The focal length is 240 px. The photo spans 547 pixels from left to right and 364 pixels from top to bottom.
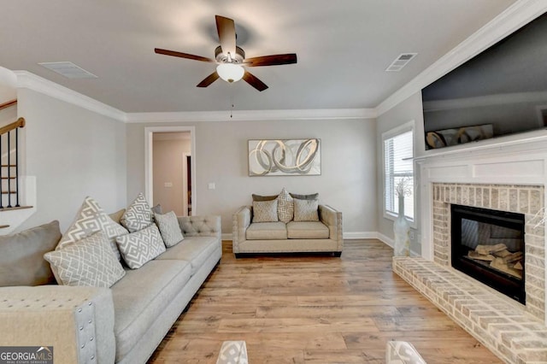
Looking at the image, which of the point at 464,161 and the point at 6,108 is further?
the point at 6,108

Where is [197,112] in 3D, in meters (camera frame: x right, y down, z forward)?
(-1.47, -1.36, 4.71)

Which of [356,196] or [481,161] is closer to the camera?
[481,161]

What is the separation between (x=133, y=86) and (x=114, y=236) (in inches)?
90.4

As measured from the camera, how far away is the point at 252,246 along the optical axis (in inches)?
145

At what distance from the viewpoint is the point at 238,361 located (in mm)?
828

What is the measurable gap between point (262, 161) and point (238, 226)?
1510 millimetres

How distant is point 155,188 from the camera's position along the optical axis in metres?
6.66

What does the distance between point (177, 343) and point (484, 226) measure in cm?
291

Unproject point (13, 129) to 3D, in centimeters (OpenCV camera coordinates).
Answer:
(-314, -63, 292)

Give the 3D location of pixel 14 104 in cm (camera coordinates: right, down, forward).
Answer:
(-370, -111, 346)

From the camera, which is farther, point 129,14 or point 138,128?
point 138,128

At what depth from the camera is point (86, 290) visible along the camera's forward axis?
3.94 ft

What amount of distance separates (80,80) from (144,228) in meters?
2.27

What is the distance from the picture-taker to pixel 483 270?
2.26 m

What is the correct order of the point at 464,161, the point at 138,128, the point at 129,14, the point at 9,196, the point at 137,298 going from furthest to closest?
the point at 138,128 > the point at 9,196 > the point at 464,161 > the point at 129,14 > the point at 137,298

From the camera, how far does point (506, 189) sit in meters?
1.95

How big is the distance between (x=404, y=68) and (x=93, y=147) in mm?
4830

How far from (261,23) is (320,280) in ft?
8.92

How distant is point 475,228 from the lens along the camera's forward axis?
8.00 feet

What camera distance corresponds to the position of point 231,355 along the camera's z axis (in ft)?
2.79

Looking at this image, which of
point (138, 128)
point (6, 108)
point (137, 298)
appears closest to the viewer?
point (137, 298)

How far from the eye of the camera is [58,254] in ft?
4.81
